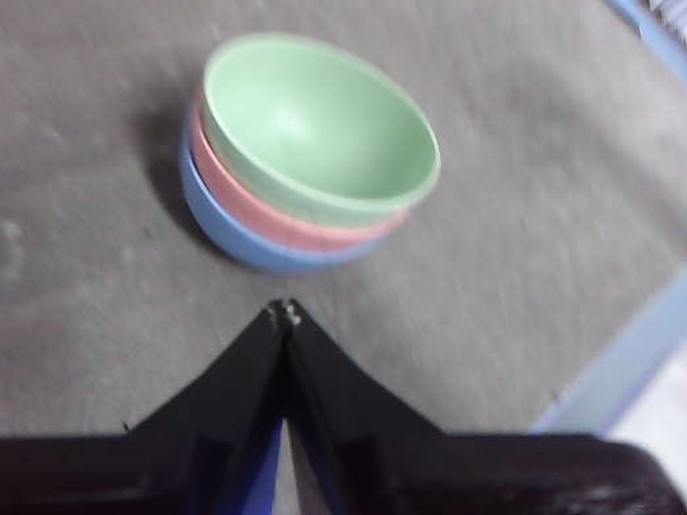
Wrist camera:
Q1. Along the approach direction, how far must the gripper still advance to reach the green bowl at pixel (307, 124)? Roughly is fine.
A1. 34 cm.

Q2. Determine the axial distance between the fingertips and the blue bowl at pixel (237, 240). Roughly is fine.
A2. 21 cm.

Q3. How far does the blue bowl at pixel (237, 240) sit to either side of the jaws? Roughly is fine.
A3. Left: 3 cm.

